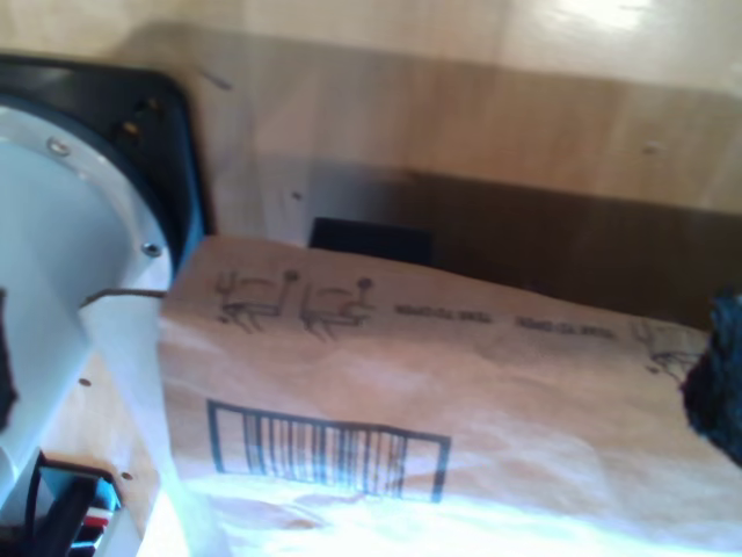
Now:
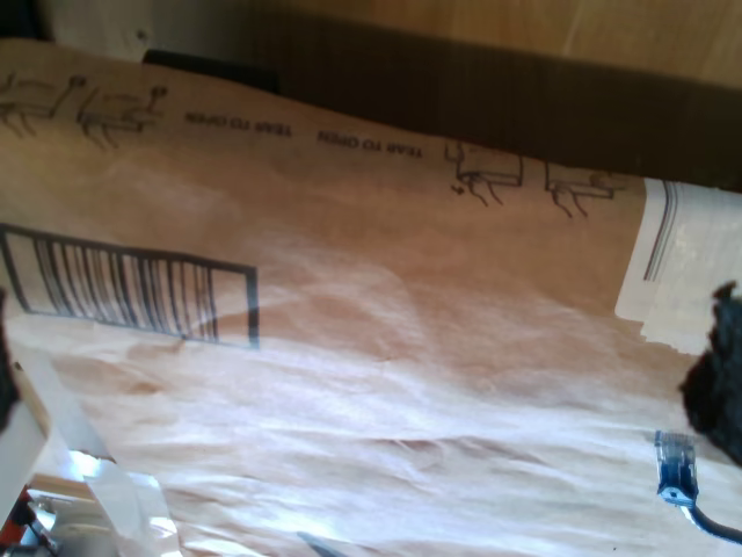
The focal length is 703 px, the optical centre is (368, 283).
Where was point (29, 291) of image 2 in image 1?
[228, 456]
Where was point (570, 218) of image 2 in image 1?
out of view
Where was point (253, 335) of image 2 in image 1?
[436, 492]
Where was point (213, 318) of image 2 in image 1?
[401, 478]
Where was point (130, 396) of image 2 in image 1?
[284, 530]
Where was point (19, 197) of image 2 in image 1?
[239, 381]
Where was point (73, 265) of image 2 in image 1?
[278, 435]
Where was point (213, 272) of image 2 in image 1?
[409, 440]
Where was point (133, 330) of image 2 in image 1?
[318, 485]
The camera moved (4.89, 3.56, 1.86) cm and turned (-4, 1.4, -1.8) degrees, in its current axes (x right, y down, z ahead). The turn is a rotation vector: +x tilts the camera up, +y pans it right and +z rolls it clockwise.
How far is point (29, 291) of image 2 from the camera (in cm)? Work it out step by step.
In image 1: (228, 456)
Lens distortion: small
Corrected for the turn = (228, 456) rotated by (4, -1.4, 1.8) degrees = (208, 401)
Disparity in x = 208 − 29 = 179 px
Pixels from centre = 208 − 368 = -160 px
Depth = (focal length × move right − pixels from centre × move ahead) / disparity = (703 × 4.89 − (-160) × 1.86) / 179 = (3437.67 − (-297.6)) / 179 = 3735.27 / 179 = 20.9 cm
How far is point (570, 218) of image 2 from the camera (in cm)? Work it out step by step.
In image 1: out of view, so can't triangulate
Estimated depth ≈ 17.6 cm
